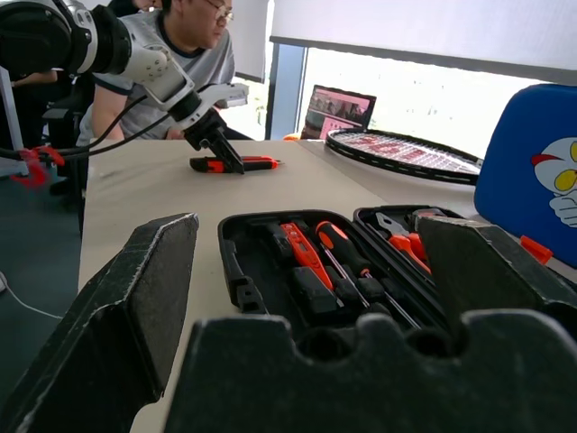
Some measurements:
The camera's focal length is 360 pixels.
* **3D dist pixel 520,208 to pixel 438,157:** 22.6 centimeters
* **pixel 511,292-pixel 438,157 closer to camera:** pixel 511,292
* **lens-to-pixel 181,124 distance:** 47.0 centimeters
* **proximity winner pixel 96,179 vs pixel 485,290:** pixel 485,290
* **distance pixel 521,158 to pixel 511,292:** 41.8 centimeters
* **depth to pixel 521,158:** 40.4 centimeters
